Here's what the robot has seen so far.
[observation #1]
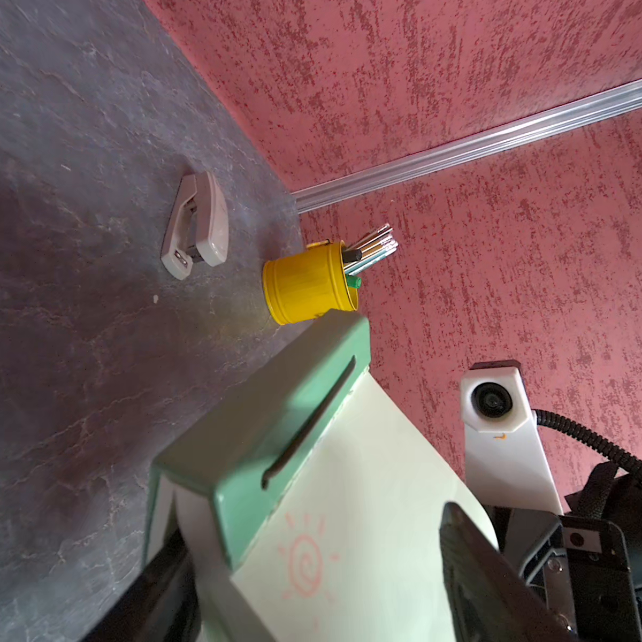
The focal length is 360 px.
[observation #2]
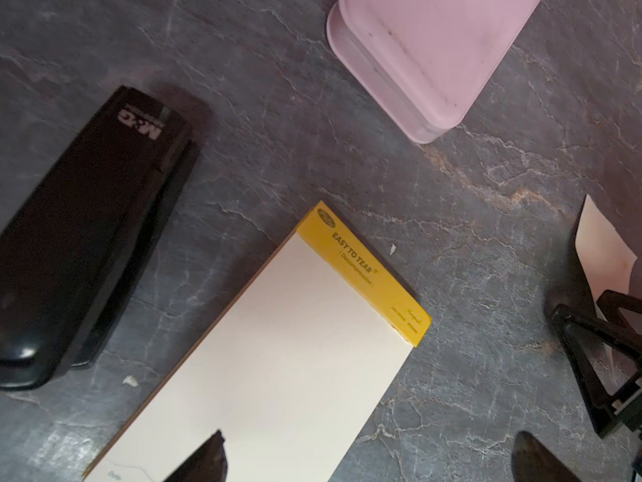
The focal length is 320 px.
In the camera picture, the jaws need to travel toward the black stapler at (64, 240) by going up.
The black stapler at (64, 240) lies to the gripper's left.
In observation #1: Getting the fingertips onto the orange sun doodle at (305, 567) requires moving 0.2 in to the left, 0.1 in down and 0.4 in back.
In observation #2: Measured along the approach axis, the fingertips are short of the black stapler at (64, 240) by 1.2 in.
